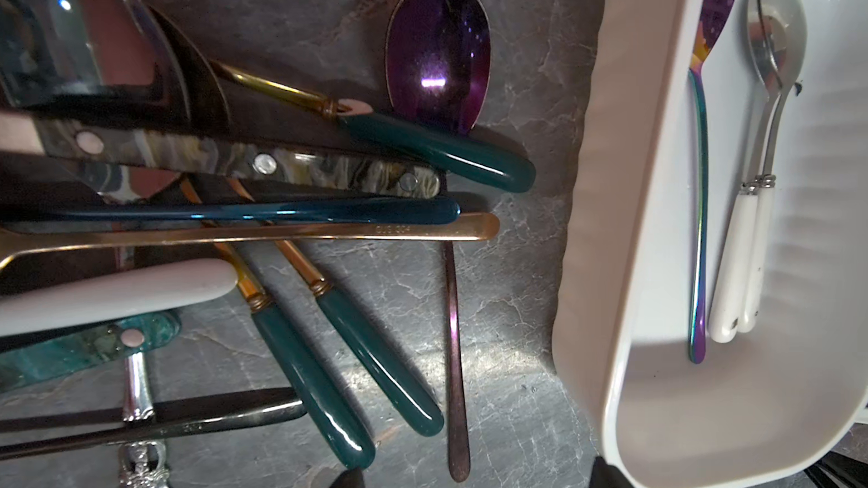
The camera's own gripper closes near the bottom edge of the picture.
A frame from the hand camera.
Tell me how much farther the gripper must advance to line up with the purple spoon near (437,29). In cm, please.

8 cm

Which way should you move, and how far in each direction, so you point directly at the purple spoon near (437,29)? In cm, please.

1 cm to the left, then 10 cm up

